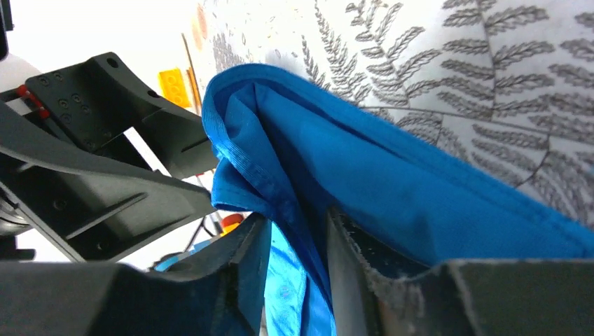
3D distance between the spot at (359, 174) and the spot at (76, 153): 13.5 centimeters.
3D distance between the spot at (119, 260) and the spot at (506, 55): 19.1 centimeters.
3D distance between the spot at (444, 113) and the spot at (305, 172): 6.6 centimeters.
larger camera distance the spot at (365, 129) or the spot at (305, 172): The spot at (305, 172).
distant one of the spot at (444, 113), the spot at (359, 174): The spot at (359, 174).
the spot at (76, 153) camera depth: 14.4 centimeters.
